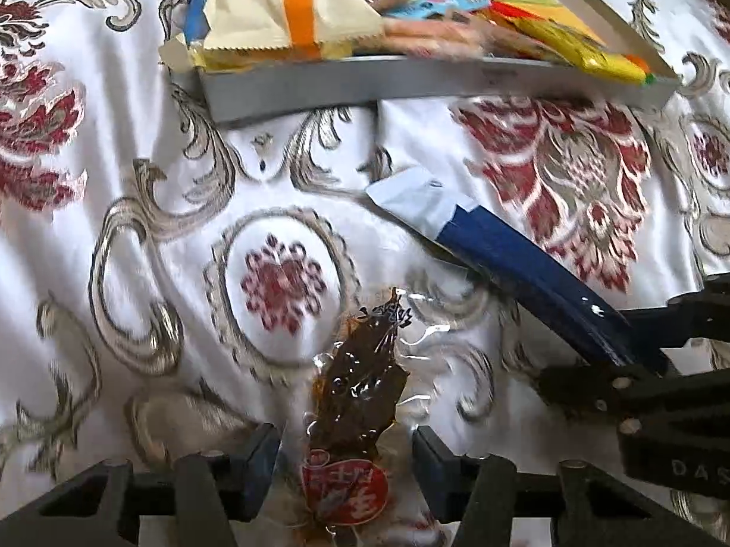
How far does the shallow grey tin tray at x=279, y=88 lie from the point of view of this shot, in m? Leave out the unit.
0.21
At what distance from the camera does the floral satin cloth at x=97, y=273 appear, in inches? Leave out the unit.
6
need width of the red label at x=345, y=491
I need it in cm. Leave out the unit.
3
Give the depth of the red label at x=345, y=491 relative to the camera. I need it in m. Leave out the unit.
0.14
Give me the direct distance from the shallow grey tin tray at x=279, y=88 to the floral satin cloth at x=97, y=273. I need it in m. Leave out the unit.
0.13
